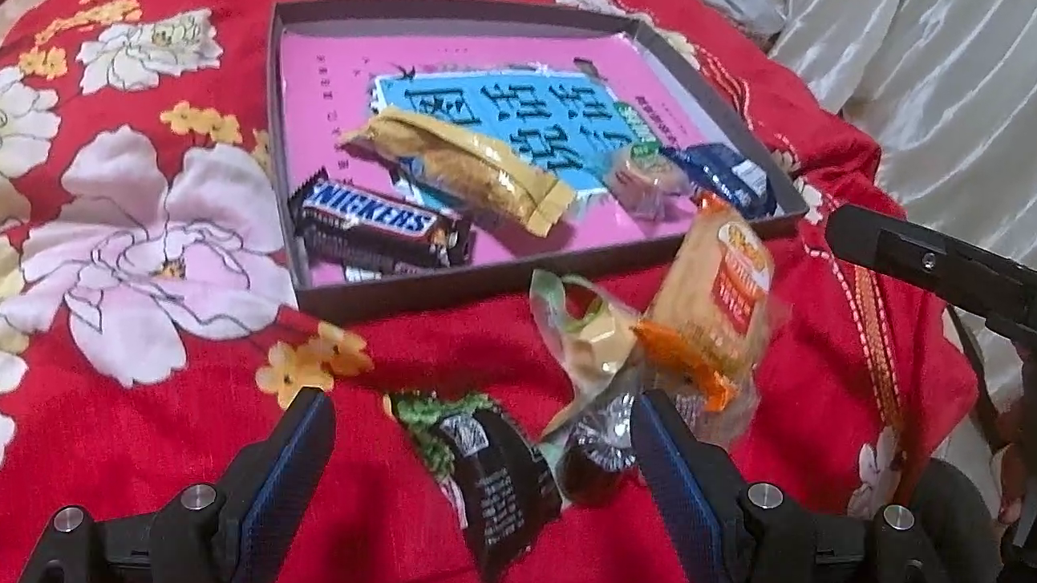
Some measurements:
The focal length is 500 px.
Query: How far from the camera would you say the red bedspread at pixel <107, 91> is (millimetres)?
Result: 201 millimetres
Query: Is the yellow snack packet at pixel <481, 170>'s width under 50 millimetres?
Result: yes
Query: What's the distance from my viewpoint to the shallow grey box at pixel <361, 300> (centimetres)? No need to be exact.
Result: 17 centimetres
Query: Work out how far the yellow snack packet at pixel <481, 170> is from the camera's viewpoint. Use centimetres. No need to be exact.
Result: 21 centimetres
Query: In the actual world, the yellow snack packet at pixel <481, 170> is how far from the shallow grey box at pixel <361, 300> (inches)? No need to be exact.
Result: 3 inches
